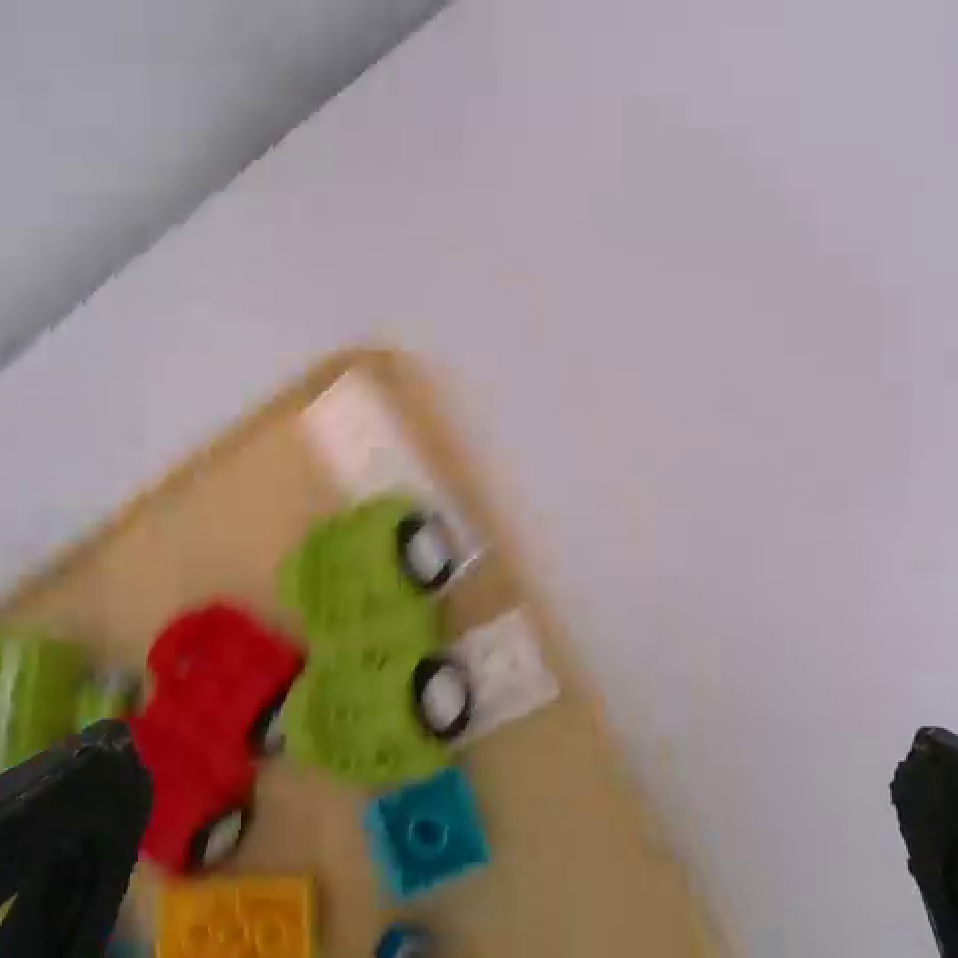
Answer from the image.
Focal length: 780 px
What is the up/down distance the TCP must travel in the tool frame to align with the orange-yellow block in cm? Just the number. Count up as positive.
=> -17.8
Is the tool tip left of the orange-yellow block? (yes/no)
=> No
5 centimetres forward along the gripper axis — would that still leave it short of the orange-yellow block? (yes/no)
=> Yes
